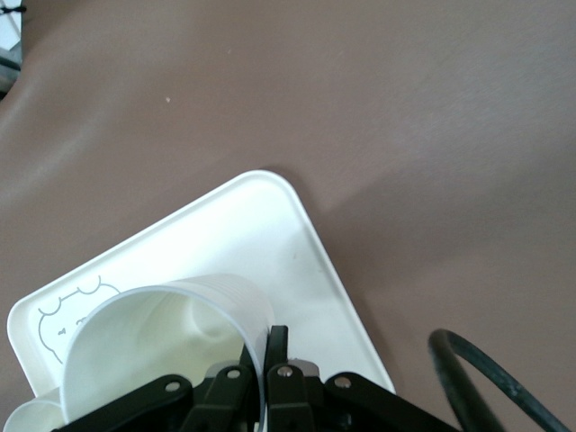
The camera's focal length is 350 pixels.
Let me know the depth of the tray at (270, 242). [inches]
Around 10.9 in
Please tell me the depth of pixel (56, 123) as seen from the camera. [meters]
Around 0.313 m
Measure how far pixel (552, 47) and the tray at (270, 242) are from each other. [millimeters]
Around 237 mm
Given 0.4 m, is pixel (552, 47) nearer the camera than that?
Yes
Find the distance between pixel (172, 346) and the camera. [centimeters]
Around 19.2 cm
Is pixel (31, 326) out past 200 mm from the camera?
Yes
